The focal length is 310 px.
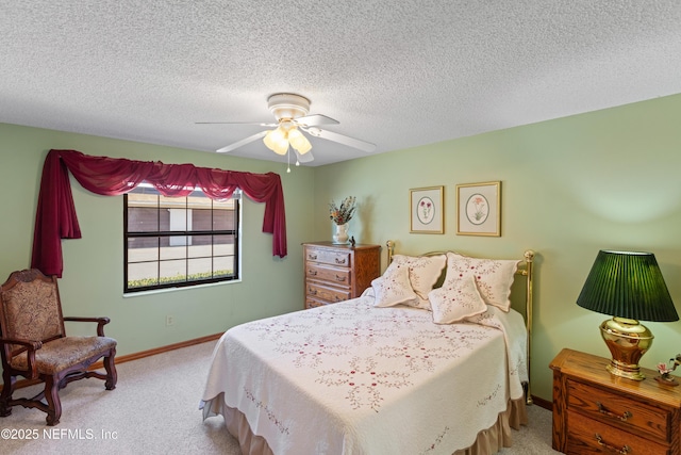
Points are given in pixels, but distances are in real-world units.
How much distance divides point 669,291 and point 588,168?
0.97 meters

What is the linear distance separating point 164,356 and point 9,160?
7.79ft

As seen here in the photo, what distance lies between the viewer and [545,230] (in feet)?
8.59

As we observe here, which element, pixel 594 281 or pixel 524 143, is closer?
pixel 594 281

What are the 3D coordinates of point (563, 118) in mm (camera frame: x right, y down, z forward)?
(1779, -866, 2508)

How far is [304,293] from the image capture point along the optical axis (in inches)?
167

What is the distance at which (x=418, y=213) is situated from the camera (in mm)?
3523

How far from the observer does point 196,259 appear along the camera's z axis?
4020 millimetres

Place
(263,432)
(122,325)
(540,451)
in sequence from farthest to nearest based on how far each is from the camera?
(122,325), (540,451), (263,432)

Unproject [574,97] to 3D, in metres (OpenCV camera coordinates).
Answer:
(1.59, -0.88, 2.13)

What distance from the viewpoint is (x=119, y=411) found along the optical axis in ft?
8.16

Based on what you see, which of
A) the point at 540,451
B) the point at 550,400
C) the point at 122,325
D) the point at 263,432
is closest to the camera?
the point at 263,432

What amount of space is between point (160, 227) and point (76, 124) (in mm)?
1333

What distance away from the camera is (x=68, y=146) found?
3078 millimetres

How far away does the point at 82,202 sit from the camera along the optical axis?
316cm

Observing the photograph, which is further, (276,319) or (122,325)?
(122,325)

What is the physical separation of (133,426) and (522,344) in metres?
3.00

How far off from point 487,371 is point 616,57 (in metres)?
1.91

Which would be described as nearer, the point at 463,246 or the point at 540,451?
the point at 540,451

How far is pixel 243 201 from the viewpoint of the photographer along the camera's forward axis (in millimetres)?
4246

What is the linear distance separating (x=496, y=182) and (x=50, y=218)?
162 inches

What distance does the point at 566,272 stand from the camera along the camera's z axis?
2498 millimetres

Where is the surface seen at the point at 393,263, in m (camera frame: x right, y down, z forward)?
(0.55, 0.38, 3.27)
